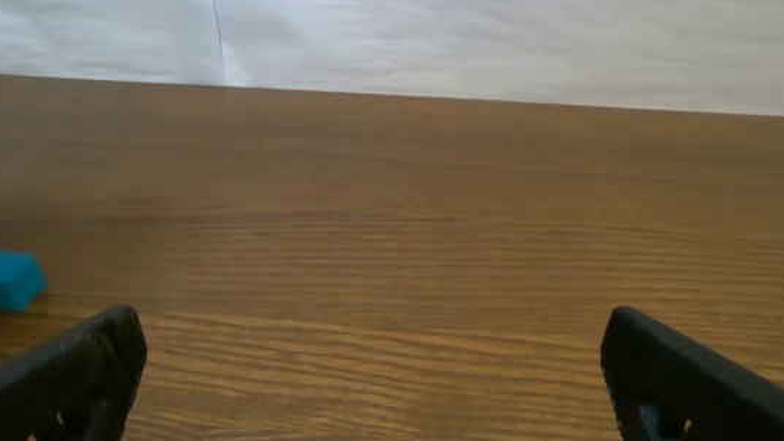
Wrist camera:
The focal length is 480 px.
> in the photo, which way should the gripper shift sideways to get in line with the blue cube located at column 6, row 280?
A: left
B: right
A: left
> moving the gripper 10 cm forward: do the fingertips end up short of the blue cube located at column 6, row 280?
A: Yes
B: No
A: Yes
